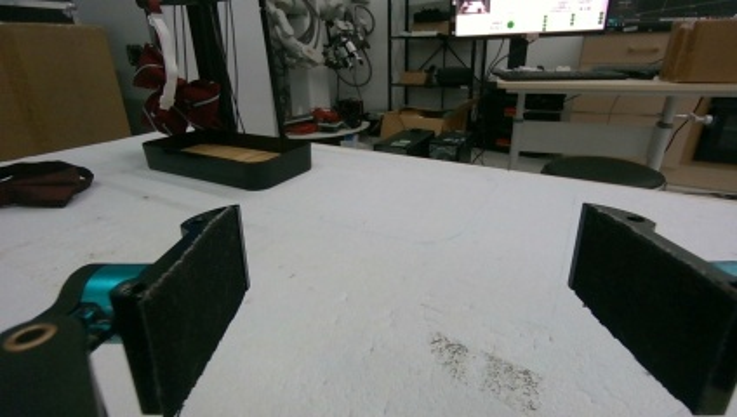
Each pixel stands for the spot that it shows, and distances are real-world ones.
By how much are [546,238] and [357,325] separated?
16.4 centimetres

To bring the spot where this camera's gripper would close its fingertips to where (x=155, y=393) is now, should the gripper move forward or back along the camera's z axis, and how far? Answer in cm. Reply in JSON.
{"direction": "back", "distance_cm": 5.1}

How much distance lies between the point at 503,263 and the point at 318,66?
9.546 ft

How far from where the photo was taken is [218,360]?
17.6 centimetres

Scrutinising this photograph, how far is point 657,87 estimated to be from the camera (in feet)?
3.75

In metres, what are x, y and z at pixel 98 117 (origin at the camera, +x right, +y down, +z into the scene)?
(-1.026, -0.346, 1.427)

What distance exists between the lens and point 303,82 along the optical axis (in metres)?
2.81

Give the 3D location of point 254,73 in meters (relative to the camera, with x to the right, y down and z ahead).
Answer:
(-0.467, -0.554, 1.555)

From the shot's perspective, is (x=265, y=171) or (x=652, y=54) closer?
(x=265, y=171)

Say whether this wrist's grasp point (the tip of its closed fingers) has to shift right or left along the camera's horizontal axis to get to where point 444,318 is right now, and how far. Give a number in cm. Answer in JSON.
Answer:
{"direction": "right", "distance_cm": 3.2}

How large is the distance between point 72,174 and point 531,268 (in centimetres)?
43.6

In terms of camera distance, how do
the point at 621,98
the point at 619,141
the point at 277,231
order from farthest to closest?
the point at 621,98, the point at 619,141, the point at 277,231

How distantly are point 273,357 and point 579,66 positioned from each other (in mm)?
2412

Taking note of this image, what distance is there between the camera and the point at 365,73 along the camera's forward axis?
128.04 inches

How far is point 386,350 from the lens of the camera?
181mm

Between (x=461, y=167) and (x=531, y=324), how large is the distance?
26.8 cm

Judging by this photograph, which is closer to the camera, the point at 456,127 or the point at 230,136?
the point at 230,136

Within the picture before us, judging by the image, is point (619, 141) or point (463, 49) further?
point (463, 49)

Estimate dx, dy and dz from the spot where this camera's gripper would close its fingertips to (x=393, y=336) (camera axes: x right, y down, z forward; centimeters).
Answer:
(0.4, 5.8, 7.7)

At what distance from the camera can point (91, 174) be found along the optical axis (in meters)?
0.40

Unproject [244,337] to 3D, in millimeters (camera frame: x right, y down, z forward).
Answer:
(-63, 66, 191)

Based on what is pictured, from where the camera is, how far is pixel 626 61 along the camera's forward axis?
6.528 ft

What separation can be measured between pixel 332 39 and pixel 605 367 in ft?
9.95

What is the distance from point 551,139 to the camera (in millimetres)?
1727

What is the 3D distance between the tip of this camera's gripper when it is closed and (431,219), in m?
0.20

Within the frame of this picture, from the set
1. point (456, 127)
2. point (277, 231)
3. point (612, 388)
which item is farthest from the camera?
point (456, 127)

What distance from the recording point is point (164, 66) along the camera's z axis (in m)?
0.45
